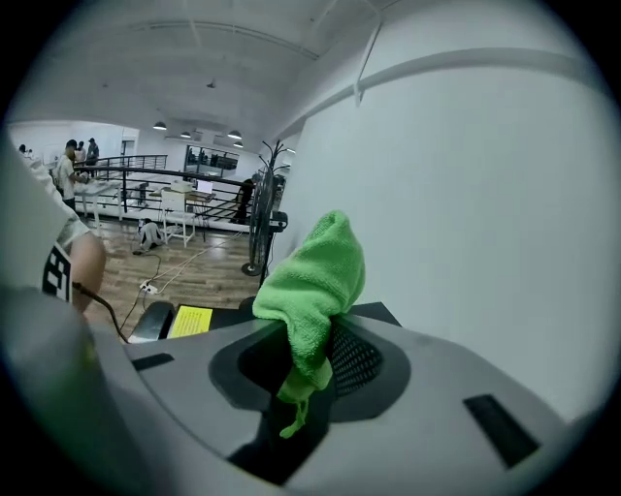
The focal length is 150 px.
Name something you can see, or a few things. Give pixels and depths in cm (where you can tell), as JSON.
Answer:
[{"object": "distant people", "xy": [69, 160]}, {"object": "green cloth", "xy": [315, 275], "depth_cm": 9.4}]

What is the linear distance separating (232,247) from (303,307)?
9.058ft

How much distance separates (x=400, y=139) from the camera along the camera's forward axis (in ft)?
1.531

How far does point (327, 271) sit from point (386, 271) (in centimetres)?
49.6

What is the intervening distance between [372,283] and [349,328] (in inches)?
21.27

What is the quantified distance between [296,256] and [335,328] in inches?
2.22

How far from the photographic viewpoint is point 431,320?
1.102 ft

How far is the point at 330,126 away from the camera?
37.76 inches

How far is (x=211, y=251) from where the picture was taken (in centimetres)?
213.5

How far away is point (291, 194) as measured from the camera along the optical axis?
1.528 metres

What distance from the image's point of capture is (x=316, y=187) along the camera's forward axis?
1.049 metres

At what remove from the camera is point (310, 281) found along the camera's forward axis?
94 millimetres

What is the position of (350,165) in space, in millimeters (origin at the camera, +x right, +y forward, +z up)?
(209, 733, 436)

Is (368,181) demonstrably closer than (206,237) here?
Yes

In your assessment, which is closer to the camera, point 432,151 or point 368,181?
point 432,151

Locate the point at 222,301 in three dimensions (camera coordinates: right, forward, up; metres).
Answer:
(-1.012, 1.433, -0.648)

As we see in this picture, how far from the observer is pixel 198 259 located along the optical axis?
73.10 inches

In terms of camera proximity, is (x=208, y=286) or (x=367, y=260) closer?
(x=367, y=260)
